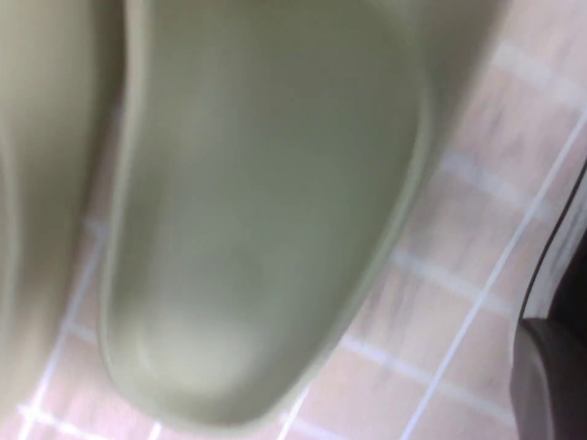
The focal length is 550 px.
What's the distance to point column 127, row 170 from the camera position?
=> Roughly 0.172 metres.
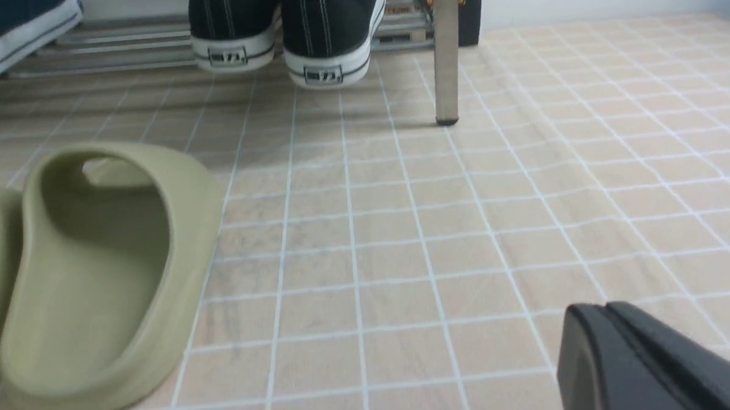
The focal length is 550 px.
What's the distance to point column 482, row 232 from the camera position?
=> Roughly 0.379 metres.
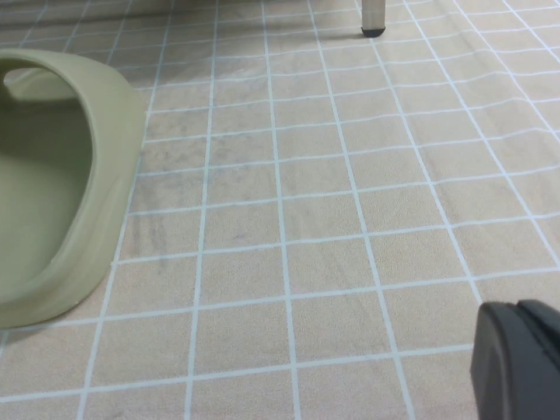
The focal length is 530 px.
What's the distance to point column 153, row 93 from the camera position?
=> Roughly 0.441 metres.
